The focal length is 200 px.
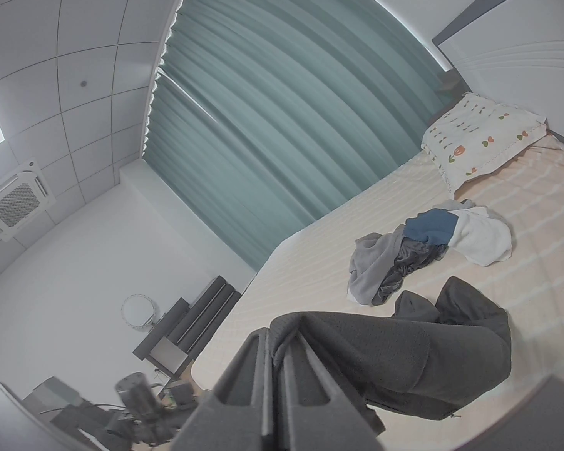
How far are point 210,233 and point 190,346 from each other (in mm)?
1720

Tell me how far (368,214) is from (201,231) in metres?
2.665

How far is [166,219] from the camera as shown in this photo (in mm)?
2791

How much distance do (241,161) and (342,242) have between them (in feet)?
4.990

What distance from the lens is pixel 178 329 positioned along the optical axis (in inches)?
89.11

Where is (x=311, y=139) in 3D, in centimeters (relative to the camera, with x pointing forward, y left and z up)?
(163.7, -25.8, 74.3)

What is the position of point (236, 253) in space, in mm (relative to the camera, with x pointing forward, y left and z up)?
(3231, 757, -464)

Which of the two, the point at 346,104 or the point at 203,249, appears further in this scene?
the point at 203,249

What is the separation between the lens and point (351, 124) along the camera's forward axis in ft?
4.700

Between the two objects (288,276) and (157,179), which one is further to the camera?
(157,179)

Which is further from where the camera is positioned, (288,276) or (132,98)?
(132,98)

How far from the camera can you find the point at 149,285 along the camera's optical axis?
100.46 inches

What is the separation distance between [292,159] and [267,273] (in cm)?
106.5

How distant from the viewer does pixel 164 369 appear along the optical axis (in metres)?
2.059

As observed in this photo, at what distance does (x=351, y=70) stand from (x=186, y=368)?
383.3 cm

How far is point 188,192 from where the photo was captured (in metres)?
2.857

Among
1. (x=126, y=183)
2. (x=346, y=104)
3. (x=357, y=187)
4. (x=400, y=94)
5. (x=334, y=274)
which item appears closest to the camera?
(x=334, y=274)

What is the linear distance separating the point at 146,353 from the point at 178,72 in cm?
335.6

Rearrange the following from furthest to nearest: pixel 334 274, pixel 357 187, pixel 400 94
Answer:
1. pixel 357 187
2. pixel 400 94
3. pixel 334 274

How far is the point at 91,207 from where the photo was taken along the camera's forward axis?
2.393 m

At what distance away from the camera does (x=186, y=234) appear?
2895mm

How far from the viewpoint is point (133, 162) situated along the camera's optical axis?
2768 mm

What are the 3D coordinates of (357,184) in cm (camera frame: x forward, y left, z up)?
(170.2, -67.2, 36.1)
